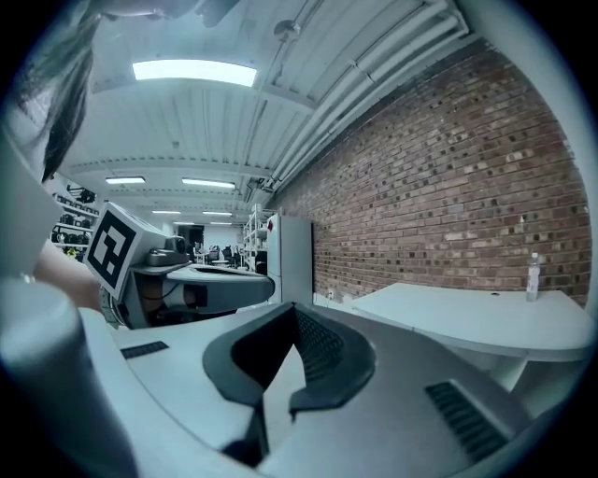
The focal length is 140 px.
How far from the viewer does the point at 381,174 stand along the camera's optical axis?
113.9 centimetres

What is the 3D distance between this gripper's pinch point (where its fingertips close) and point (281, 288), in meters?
1.844

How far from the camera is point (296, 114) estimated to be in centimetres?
165.9

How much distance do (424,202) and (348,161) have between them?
97.8cm

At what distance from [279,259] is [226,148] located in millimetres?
2281

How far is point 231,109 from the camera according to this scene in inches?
56.95

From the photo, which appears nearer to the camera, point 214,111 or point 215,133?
point 214,111

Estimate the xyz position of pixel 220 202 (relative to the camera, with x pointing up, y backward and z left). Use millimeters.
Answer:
(1125, -4676, 2769)

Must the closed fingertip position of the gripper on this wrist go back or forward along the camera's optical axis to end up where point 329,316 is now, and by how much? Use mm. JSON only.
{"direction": "back", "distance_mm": 22}

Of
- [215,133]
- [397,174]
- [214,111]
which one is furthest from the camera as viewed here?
[215,133]

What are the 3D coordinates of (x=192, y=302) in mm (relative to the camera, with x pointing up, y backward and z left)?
(-61, -99, 90)

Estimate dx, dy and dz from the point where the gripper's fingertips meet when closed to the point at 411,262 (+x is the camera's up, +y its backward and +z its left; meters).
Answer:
(-0.176, -0.794, -0.895)

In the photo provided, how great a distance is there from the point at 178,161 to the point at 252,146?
5.442ft

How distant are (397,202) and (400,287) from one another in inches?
26.85

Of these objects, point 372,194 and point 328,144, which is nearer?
point 372,194

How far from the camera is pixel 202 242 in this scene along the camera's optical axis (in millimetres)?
5077

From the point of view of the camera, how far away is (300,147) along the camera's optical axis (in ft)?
6.380

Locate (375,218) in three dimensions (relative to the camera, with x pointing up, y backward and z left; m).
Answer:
(0.135, -1.226, -0.740)

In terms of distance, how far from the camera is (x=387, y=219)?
1109mm

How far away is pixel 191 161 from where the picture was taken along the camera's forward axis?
93.51 inches

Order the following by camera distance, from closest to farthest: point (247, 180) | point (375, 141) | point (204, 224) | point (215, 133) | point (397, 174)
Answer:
point (397, 174) → point (375, 141) → point (215, 133) → point (247, 180) → point (204, 224)

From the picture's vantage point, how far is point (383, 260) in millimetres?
1128

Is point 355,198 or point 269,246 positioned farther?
point 269,246

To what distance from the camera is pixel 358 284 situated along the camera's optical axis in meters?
1.366

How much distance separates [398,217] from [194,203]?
5764 millimetres

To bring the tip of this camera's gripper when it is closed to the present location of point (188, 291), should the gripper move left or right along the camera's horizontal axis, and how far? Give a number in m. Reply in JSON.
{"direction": "left", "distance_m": 0.086}

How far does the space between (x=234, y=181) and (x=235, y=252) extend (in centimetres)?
304.6
